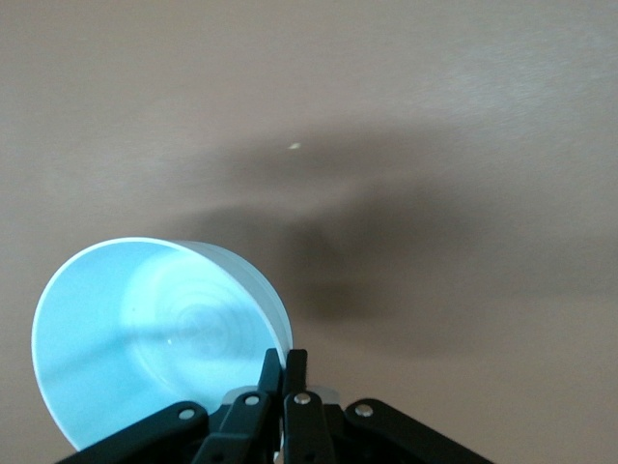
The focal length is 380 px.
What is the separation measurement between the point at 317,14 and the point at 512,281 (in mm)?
198

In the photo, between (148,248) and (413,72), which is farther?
(413,72)

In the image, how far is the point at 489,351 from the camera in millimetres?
241

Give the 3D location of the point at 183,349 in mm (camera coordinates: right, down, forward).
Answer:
(-71, 64, 207)

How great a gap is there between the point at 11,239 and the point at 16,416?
0.21 meters

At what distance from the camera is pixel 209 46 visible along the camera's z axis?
24.0 centimetres

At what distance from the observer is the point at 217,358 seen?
0.20m

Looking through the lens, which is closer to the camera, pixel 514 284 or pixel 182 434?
pixel 182 434

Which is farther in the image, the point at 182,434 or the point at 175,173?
the point at 175,173

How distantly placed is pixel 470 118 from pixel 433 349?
14.9 centimetres

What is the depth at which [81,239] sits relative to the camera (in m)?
0.31

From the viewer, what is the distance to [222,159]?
25.8cm

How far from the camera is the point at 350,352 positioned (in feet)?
0.88

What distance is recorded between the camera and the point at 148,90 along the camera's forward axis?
10.23 inches

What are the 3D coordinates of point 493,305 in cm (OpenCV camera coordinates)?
(11.4, 4.5, 23.2)

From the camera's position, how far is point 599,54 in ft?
0.61

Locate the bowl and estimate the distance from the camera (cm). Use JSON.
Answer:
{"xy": [158, 338], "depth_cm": 20.6}

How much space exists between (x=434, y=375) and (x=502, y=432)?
60 mm
